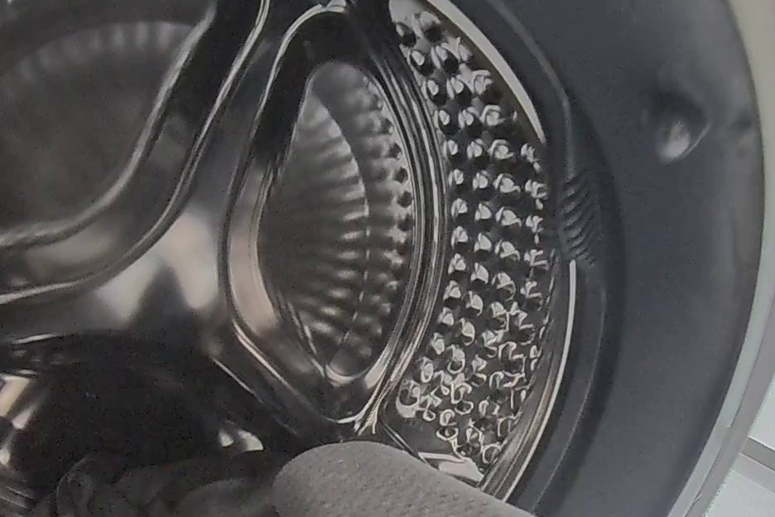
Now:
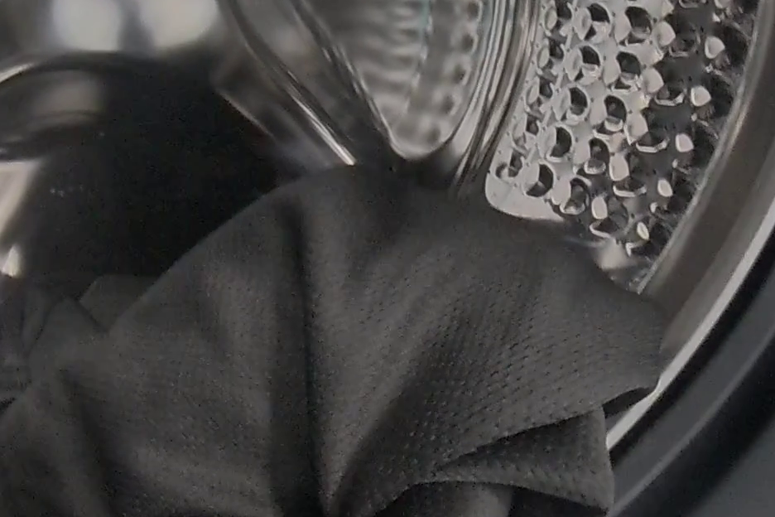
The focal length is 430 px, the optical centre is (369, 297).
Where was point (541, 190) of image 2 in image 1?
[422, 416]
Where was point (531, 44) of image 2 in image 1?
[424, 314]
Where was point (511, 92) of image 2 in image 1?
[408, 344]
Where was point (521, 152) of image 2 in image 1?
[411, 387]
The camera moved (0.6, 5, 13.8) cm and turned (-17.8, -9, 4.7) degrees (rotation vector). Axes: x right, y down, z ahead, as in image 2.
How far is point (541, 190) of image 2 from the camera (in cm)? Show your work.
Same point in image 1: (422, 416)
Lens distortion: too large to triangulate
Estimated depth ~ 26.4 cm
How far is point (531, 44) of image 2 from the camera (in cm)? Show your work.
Same point in image 1: (424, 314)
Lens distortion: too large to triangulate
Estimated depth ~ 24.6 cm
